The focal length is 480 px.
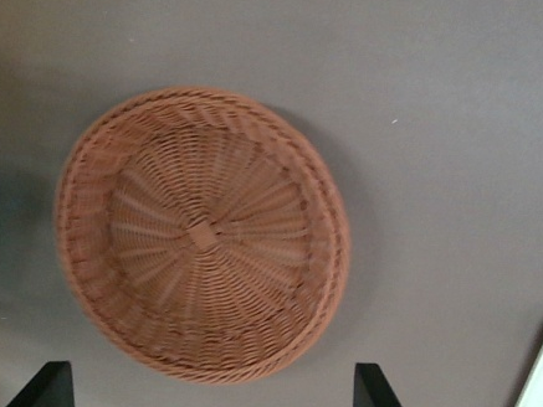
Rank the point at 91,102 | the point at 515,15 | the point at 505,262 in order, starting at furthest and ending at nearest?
the point at 91,102, the point at 505,262, the point at 515,15

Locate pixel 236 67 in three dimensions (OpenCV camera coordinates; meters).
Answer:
(-0.034, -0.130, 0.462)

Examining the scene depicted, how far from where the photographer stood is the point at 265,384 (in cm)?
53.2

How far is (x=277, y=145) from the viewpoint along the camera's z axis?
0.43 m

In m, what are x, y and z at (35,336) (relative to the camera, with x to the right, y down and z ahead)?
(-0.294, 0.166, 0.582)

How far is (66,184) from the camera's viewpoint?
464 mm

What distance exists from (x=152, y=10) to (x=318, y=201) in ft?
0.81

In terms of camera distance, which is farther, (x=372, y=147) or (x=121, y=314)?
(x=121, y=314)

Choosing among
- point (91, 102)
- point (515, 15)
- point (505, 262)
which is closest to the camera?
point (515, 15)

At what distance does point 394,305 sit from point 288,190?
0.518ft

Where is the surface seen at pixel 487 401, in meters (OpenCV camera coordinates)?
(0.218, 0.200, 0.487)

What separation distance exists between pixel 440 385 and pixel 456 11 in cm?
35.8

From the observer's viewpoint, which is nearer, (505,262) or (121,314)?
(505,262)

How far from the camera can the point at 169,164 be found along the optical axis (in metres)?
0.48

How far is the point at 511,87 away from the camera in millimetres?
422

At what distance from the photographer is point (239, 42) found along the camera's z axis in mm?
457

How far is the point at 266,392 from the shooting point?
0.54 metres

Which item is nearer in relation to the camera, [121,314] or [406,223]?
[406,223]

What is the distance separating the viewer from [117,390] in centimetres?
57.5

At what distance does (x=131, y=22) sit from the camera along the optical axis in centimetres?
47.2

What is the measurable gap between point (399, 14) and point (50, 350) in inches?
21.34

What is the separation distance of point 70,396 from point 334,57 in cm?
37.5

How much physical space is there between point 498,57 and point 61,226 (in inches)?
17.11
